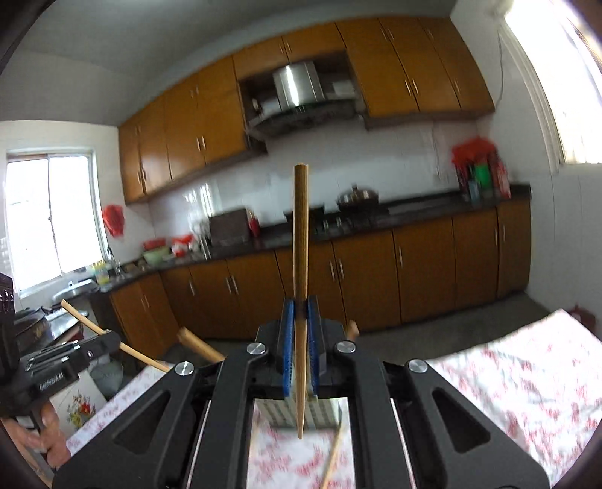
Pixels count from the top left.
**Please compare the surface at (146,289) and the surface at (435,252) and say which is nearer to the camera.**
The surface at (435,252).

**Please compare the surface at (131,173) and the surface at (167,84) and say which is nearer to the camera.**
The surface at (167,84).

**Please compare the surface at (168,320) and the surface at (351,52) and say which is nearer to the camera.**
The surface at (351,52).

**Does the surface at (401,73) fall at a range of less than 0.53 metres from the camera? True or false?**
False.

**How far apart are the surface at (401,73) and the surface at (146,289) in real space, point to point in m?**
2.62 metres.

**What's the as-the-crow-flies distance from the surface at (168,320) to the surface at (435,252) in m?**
2.17 metres.

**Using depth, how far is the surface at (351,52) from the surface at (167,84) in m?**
1.74 metres.

